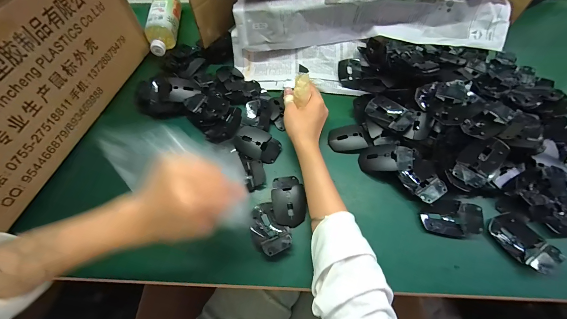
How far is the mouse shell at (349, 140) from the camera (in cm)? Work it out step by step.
Opposite edges: (328, 138), (369, 138)
Actual span ~ 7.5 cm
Span in pixels = 369 - 328 = 41 px
Focal length ~ 240 px
Distance = focal length * actual span / span in pixels = 240 * 7.5 / 41 = 43.9 cm
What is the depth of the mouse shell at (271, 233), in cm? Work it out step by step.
Opposite edges: (254, 206), (287, 249)
Actual span ~ 8.3 cm
Span in pixels = sqrt((287 - 254)**2 + (249 - 206)**2) = 54 px
Distance = focal length * actual span / span in pixels = 240 * 8.3 / 54 = 36.9 cm
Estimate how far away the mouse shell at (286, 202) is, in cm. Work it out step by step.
Opposite edges: (291, 176), (291, 228)
Actual span ~ 8.4 cm
Span in pixels = 228 - 176 = 52 px
Distance = focal length * actual span / span in pixels = 240 * 8.4 / 52 = 38.8 cm
